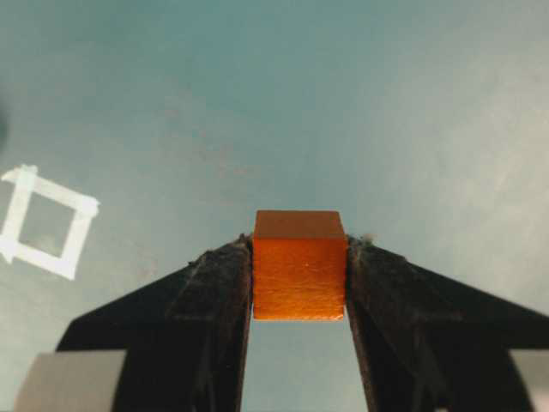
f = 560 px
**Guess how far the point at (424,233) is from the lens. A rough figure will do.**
39 cm

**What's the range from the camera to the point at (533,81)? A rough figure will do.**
36 cm

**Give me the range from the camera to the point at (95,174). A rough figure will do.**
39 cm

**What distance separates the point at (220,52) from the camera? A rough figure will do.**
36 cm

